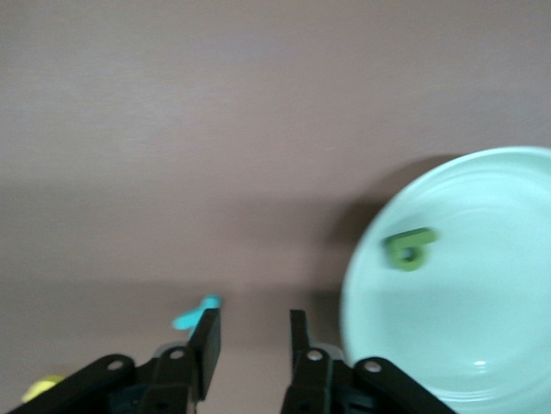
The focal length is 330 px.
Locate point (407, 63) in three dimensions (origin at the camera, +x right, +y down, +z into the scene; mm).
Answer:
(82, -92, 209)

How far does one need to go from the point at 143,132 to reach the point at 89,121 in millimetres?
34

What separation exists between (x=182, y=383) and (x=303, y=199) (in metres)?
0.142

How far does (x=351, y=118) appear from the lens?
0.213 m

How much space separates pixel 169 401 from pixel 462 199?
20.6 cm

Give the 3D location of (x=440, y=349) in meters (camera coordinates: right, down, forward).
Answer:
(0.115, 0.100, 0.233)

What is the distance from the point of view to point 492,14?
206 mm

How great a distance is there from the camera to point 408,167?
219 mm

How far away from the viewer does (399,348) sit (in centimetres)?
23.1

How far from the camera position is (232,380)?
0.781ft

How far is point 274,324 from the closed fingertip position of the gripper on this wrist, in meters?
0.072

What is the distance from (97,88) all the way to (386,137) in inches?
7.31

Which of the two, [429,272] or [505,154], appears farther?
[429,272]

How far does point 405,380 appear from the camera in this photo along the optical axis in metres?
0.102

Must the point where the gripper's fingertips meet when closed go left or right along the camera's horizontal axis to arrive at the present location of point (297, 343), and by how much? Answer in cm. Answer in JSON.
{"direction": "right", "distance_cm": 1.8}

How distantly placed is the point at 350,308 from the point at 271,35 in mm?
175

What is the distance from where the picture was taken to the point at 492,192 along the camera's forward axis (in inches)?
8.51

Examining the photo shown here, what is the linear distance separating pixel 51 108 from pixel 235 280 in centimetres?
16.1

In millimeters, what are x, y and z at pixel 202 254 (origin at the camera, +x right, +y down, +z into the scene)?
(-50, 31, 224)

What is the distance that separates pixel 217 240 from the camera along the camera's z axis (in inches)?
8.77

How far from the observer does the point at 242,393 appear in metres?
0.240

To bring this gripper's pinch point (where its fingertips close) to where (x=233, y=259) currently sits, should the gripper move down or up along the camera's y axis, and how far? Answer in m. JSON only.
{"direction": "up", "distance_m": 0.026}

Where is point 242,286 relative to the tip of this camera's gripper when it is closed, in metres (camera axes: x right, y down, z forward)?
(-0.013, -0.006, 0.064)
